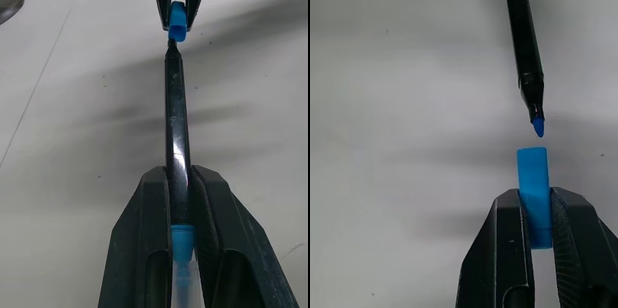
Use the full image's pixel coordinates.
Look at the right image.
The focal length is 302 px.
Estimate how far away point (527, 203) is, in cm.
9.4
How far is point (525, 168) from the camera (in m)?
0.097
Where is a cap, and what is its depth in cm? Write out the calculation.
Location: (533, 184)
Edge pixels: (531, 147), (539, 248)
Apparent size = √((539 − 531)² + (248 − 147)²) = 101 px
True size ≈ 3.3 cm
Depth = focal length × true size ÷ apparent size = 302 × 3.3 ÷ 101 = 9.9 cm
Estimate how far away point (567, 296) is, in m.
0.072
